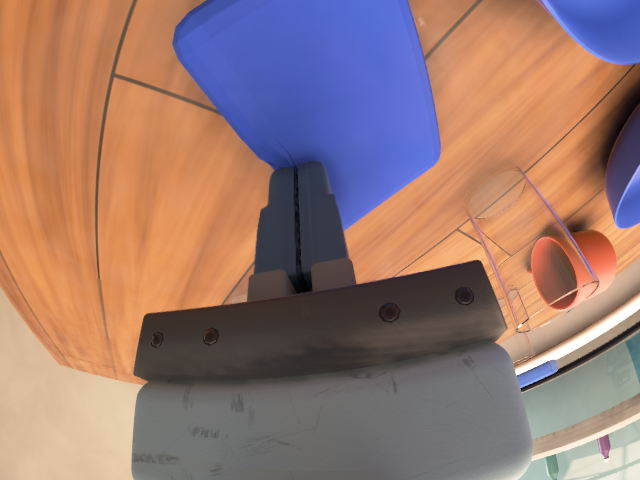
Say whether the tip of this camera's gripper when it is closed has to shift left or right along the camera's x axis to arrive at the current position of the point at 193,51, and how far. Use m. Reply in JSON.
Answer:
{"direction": "left", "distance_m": 0.032}

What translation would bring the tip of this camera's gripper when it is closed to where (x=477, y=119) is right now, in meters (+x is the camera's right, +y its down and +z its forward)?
(0.106, -0.058, 0.028)

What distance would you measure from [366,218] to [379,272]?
8.6 cm

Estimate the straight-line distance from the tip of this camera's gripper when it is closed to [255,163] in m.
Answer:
0.059

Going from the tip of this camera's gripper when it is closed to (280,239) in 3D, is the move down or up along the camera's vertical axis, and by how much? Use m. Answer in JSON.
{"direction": "down", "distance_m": 0.019}

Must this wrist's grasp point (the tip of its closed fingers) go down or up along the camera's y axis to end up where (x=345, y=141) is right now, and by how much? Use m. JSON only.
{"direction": "up", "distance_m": 0.022}

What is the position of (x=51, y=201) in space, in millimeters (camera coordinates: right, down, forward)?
(-208, -30, 160)

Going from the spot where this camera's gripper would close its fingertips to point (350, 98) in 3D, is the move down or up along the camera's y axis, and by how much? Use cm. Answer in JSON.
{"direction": "up", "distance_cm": 3.5}

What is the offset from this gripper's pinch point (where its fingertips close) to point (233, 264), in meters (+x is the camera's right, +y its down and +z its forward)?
(-0.070, 0.040, 0.120)

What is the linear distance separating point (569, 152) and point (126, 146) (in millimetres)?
333

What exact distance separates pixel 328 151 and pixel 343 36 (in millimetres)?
47

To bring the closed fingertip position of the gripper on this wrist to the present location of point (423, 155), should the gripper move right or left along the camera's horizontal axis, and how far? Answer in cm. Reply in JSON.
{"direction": "right", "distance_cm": 6.0}

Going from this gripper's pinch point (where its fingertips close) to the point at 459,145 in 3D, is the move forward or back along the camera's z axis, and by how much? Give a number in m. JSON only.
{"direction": "forward", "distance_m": 0.044}

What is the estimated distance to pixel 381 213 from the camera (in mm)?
220

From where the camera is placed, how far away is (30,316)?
309 millimetres

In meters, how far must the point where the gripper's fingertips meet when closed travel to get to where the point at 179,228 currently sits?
0.126

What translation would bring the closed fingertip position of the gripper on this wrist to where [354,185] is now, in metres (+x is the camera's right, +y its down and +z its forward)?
(0.022, -0.006, 0.005)

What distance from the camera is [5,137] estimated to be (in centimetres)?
10.8

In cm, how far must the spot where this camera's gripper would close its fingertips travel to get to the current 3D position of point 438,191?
12.4

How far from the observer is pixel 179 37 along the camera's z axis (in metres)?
0.067
